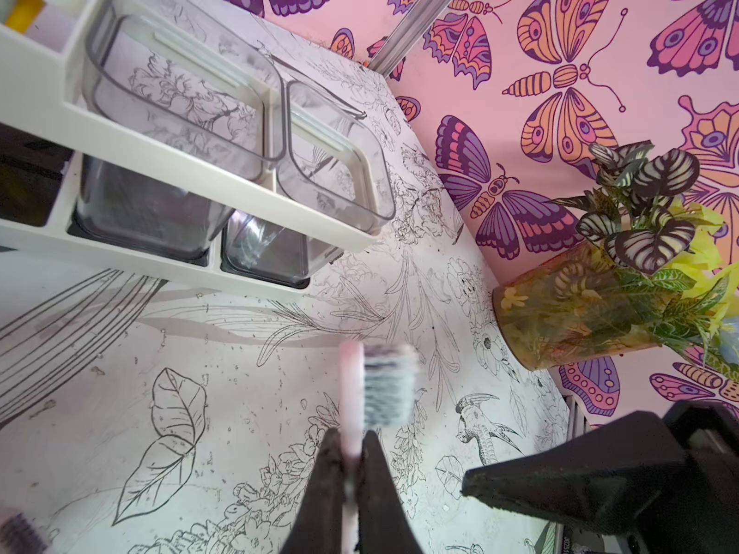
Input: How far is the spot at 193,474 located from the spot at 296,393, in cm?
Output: About 7.4 centimeters apart.
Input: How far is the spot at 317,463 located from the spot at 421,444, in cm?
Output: About 23.5 centimeters apart.
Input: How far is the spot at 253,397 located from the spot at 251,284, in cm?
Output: About 6.9 centimeters apart.
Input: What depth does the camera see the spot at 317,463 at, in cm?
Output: Close to 7.9 centimeters.
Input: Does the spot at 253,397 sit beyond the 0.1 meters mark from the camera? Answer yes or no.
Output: yes
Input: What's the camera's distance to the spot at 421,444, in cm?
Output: Its depth is about 28.4 centimeters.
